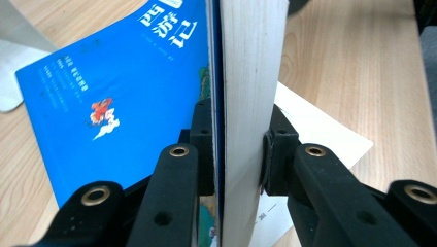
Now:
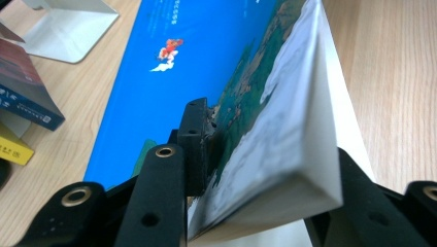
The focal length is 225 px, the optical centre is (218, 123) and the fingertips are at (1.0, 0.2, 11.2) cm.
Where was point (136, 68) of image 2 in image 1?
[69, 142]
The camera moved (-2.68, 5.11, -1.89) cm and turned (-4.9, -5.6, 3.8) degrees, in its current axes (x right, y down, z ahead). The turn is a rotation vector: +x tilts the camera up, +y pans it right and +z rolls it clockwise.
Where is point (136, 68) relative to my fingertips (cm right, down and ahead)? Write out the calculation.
In image 1: (69, 142)
Lens distortion: small
Without the rotation = (69, 142) rotated by (4.9, 5.6, -3.8) degrees = (100, 131)
Disparity in y = 131 - 68 = 63 px
Pixels from centre = 131 - 123 = 8 px
Depth = (focal length * move down - pixels from centre * move ahead) / disparity = (225 * 5.11 - 8 * (-1.89)) / 63 = (1149.75 - (-15.12)) / 63 = 1164.87 / 63 = 18.5 cm
Right of the camera = (x - centre x) * depth / focal length = (136 - 218) * 18.5 / 225 = -6.7 cm
Down from the camera = (y - centre y) * depth / focal length = (68 - 123) * 18.5 / 225 = -4.5 cm
Offset = (right, down, depth) - fingertips = (-6.7, -4.5, 18.5) - (1.0, 0.2, 11.2) = (-7.7, -4.7, 7.3) cm
Between the fingers? no
